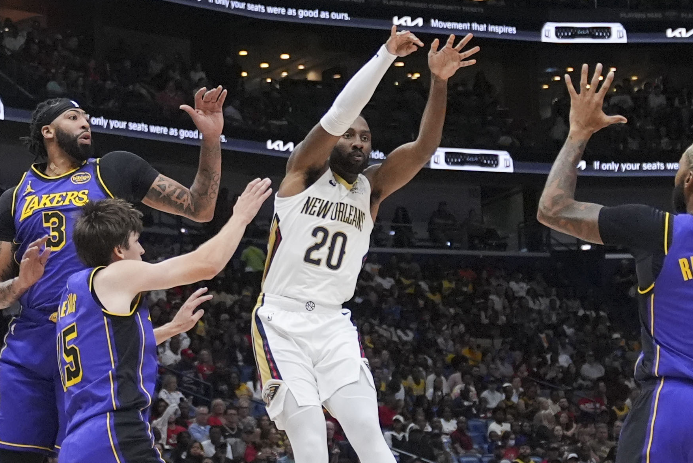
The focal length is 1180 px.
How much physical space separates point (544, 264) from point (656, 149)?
3.67 metres

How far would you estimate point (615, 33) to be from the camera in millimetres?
27493

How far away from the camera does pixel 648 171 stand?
26.8 m

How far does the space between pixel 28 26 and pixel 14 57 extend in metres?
3.25

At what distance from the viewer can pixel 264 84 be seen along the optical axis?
1068 inches

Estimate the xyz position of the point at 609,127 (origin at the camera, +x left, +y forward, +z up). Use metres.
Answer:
(-6.02, 26.95, 2.37)

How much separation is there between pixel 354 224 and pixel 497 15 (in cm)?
2178

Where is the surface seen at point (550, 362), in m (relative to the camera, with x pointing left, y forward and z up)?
(-3.77, 21.93, -2.43)

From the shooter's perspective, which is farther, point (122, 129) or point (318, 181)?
point (122, 129)

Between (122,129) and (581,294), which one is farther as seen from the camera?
(581,294)

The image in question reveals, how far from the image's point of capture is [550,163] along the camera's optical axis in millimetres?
26530

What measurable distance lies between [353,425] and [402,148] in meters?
1.61

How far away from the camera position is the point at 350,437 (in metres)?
5.89

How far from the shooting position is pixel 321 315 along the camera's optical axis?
6225 mm

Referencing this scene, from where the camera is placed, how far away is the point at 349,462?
49.4 ft

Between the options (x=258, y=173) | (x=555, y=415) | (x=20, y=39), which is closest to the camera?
(x=555, y=415)

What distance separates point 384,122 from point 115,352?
21.1 metres

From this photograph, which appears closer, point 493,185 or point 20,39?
point 20,39

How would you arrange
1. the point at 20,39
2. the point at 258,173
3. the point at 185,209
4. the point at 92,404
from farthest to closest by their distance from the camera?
the point at 258,173 > the point at 20,39 > the point at 185,209 > the point at 92,404

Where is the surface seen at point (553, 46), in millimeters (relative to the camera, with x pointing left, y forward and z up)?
(-5389, 30631, 4813)

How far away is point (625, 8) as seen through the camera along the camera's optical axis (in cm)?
2780

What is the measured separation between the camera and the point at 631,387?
21105 millimetres

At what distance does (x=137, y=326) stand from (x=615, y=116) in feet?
7.42
